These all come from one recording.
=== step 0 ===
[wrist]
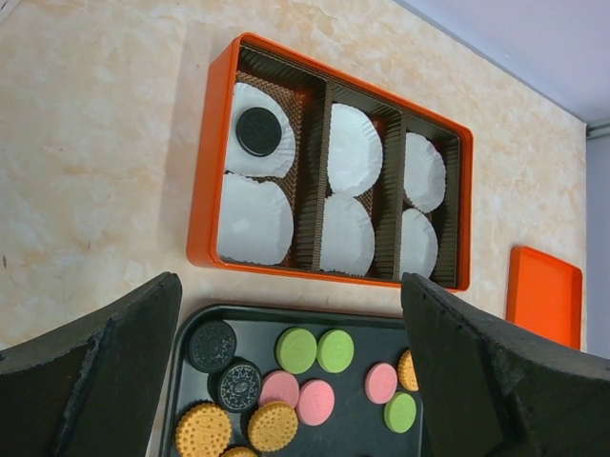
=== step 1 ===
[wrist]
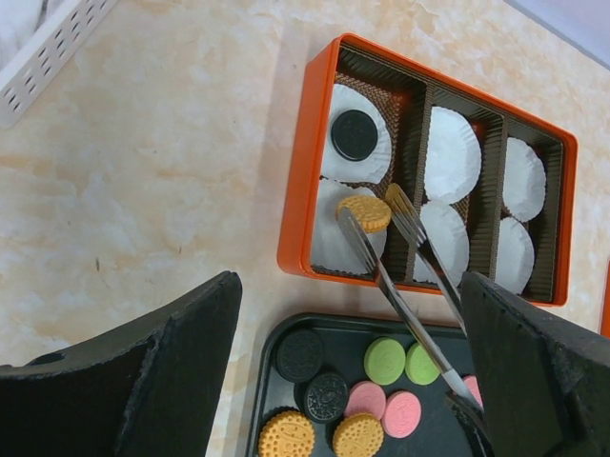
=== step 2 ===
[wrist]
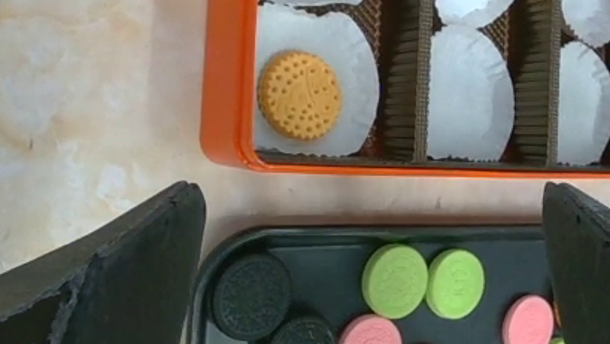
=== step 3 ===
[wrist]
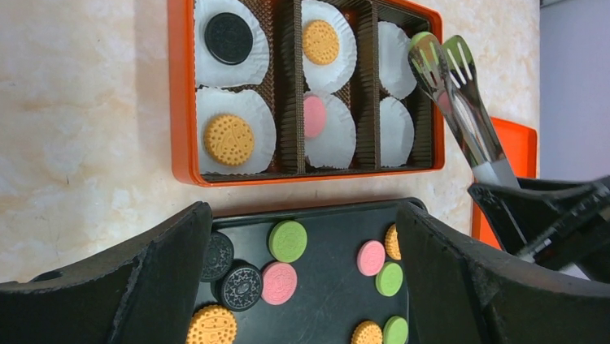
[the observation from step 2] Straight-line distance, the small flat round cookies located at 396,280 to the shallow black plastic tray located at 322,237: 2.3 inches.
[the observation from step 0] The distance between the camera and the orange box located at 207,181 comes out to 13.4 inches.
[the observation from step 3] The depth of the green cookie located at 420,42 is 14.8 inches.
